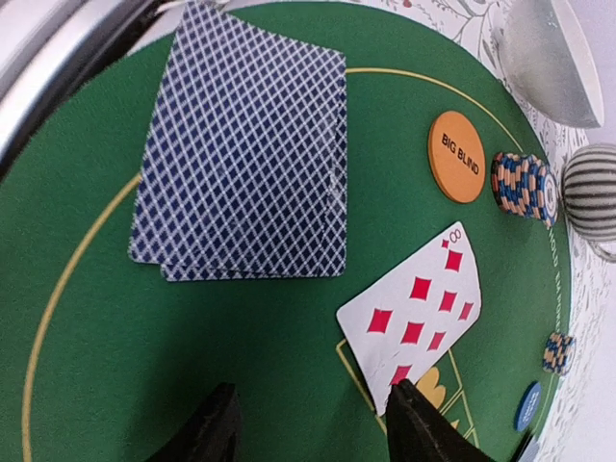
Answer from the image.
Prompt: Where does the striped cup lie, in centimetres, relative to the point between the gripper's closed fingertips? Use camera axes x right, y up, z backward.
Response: (25.4, 8.5, -12.5)

